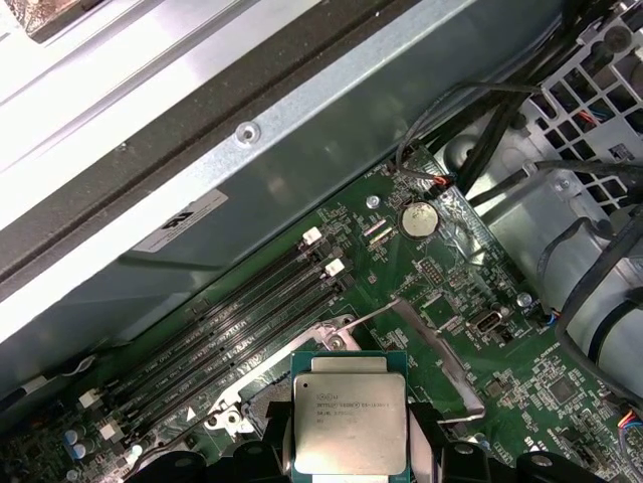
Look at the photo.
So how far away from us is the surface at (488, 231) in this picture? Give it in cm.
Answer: 22.5 cm
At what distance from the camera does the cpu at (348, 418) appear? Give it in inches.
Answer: 5.9 in
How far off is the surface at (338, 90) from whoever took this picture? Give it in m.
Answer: 0.081 m
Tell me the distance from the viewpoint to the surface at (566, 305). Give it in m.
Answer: 0.186 m
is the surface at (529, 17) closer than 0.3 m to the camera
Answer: yes
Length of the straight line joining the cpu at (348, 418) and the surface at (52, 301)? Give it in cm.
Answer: 10.8 cm
